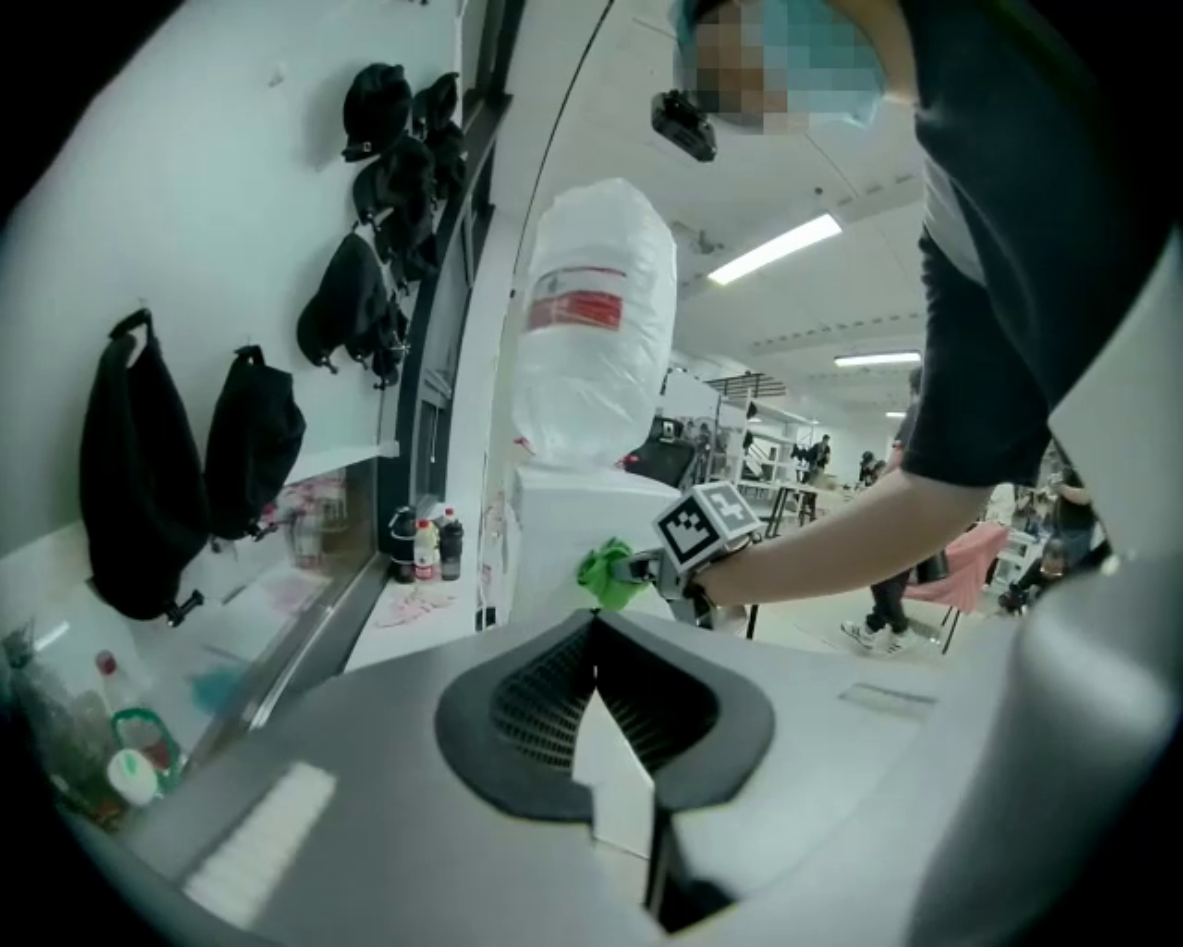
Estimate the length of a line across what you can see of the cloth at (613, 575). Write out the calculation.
True span ~ 8.2 cm
Endpoints: (591, 553), (633, 595)
Span in the image = sqrt((633 - 591)**2 + (595 - 553)**2) = 59 px
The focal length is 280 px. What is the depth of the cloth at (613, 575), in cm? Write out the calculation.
Depth = focal length * true span / span in the image = 280 * 8.2 / 59 = 38.9 cm
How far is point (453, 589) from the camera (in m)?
0.813
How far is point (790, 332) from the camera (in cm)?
301.8
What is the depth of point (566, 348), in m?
0.373
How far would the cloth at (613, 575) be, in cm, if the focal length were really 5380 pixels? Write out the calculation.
Depth = focal length * true span / span in the image = 5380 * 8.2 / 59 = 747.7 cm
